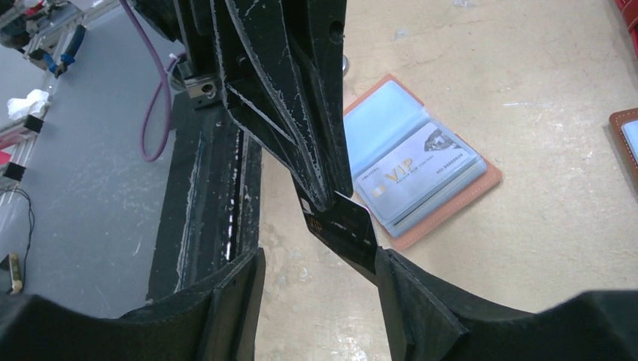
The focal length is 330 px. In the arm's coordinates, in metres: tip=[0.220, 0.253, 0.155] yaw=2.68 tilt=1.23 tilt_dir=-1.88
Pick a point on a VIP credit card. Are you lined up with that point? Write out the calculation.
VIP credit card: pixel (423, 163)
Spot straight below the gripper: (337, 250)
Offset right in the image ≈ 0.037 m
Offset up in the image ≈ 0.089 m
Image right, in the arm's axes = (cos(yaw), sin(yaw)) = (cos(2.68), sin(2.68)) = (-0.895, 0.445)
Image up, in the arm's axes = (-sin(yaw), cos(yaw)) = (-0.445, -0.895)
Move = offset right * image right + offset up * image up = 0.037 * (-0.895, 0.445) + 0.089 * (-0.445, -0.895) = (-0.073, -0.063) m
Target = tip + move = (0.220, 0.253) + (-0.073, -0.063) = (0.147, 0.190) m
Distance to move = sqrt((-0.073)^2 + (-0.063)^2) = 0.096 m
Lined up (within 0.02 m)? 0.096 >= 0.02, so no
